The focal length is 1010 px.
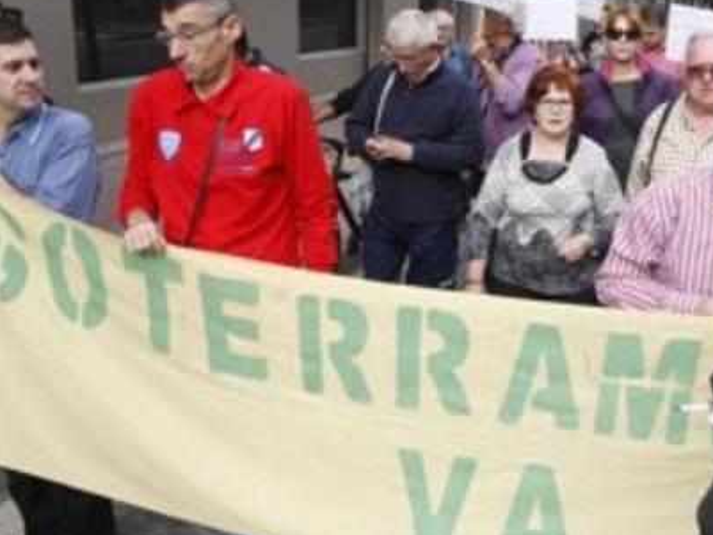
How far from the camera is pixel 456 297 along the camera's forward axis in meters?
2.64

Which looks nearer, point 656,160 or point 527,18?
point 656,160

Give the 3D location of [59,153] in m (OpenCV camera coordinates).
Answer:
(-0.88, -0.34, 3.18)

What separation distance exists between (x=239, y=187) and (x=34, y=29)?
18.3 feet

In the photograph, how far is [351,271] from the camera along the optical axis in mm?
6678

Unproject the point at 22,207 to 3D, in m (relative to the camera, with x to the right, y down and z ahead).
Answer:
(-0.95, -0.18, 3.05)

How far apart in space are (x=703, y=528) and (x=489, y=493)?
0.87 meters

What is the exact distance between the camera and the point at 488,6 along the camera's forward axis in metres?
6.90

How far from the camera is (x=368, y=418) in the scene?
2783 millimetres

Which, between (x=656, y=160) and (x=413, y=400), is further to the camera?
(x=656, y=160)

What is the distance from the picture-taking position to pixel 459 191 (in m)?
4.72

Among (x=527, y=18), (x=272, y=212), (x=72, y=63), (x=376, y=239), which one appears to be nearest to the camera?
(x=272, y=212)

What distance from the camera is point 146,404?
10.0ft

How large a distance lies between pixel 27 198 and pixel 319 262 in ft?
2.82

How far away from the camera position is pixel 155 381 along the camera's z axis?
3.04m

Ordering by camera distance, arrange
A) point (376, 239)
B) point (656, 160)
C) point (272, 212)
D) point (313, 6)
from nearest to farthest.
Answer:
point (272, 212) → point (656, 160) → point (376, 239) → point (313, 6)

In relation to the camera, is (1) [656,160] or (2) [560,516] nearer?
(2) [560,516]

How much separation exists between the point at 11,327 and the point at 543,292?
1.73m

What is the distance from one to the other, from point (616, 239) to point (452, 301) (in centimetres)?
67

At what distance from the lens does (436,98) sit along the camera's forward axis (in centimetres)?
447

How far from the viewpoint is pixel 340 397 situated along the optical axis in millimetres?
2810

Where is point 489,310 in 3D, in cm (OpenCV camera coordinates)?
(35, 11, 261)

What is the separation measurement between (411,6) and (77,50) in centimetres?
703
